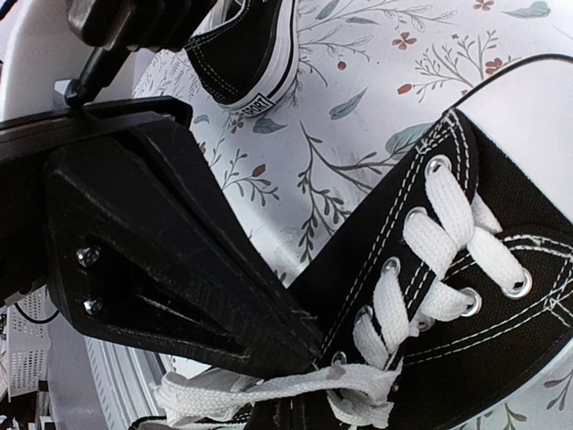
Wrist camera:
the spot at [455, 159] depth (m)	0.078
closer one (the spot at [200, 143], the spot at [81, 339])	spot at [200, 143]
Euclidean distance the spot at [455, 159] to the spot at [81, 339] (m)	0.472
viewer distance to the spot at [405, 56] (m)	0.144
